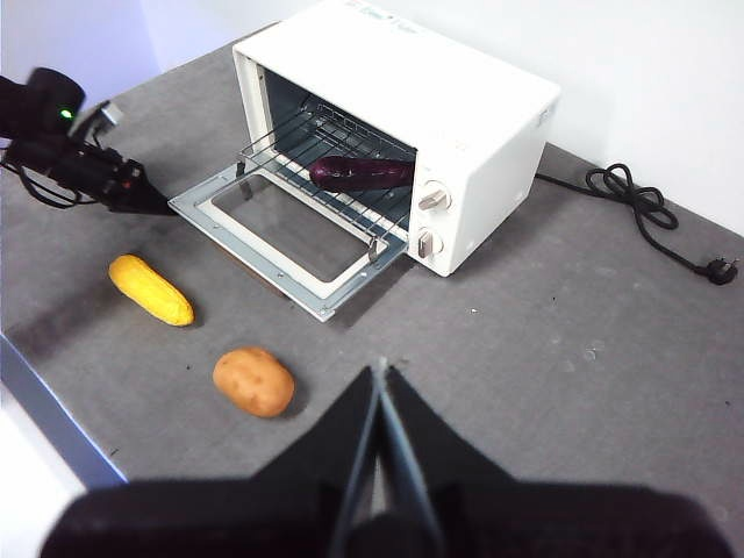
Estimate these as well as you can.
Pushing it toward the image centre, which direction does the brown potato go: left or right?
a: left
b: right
b
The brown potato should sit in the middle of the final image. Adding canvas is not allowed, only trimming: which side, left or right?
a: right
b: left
a
